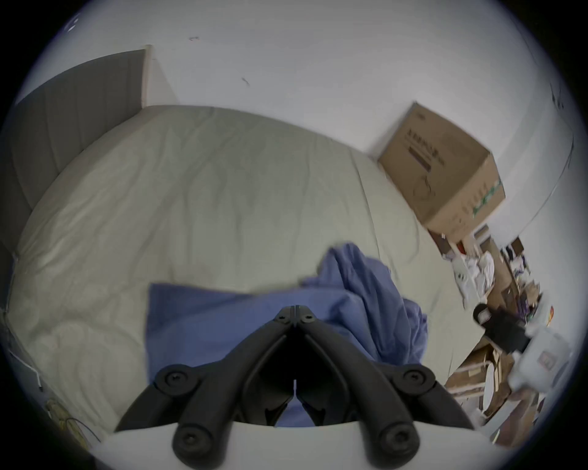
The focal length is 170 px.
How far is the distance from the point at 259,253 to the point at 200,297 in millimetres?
123

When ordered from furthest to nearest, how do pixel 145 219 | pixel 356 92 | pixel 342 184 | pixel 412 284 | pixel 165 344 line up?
1. pixel 356 92
2. pixel 342 184
3. pixel 412 284
4. pixel 145 219
5. pixel 165 344

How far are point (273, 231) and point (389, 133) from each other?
1.075 m

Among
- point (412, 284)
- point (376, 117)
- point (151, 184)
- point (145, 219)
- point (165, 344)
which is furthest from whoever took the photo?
point (376, 117)

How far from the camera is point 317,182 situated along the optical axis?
1.671 feet

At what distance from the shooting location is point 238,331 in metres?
0.206

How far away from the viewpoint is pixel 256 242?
307mm

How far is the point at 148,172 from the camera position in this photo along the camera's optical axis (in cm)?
30.3

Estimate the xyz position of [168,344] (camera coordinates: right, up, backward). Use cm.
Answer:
(-16.3, -14.1, -15.9)

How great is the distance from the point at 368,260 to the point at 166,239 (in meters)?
0.380

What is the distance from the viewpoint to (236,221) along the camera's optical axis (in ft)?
1.040

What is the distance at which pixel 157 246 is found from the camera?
228 mm

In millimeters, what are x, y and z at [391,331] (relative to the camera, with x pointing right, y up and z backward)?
(163, -160, -234)

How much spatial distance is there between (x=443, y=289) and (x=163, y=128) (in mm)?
1160

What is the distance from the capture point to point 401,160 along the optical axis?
836mm

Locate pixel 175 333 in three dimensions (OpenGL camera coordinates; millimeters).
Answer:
(-156, -128, -171)

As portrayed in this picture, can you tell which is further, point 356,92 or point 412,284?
point 356,92

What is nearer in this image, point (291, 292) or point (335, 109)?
point (291, 292)

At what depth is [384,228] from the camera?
50.2 centimetres

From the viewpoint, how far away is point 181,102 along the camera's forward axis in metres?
0.625

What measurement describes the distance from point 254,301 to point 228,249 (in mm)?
99

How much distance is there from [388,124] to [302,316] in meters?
1.204

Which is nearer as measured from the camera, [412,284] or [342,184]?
[412,284]
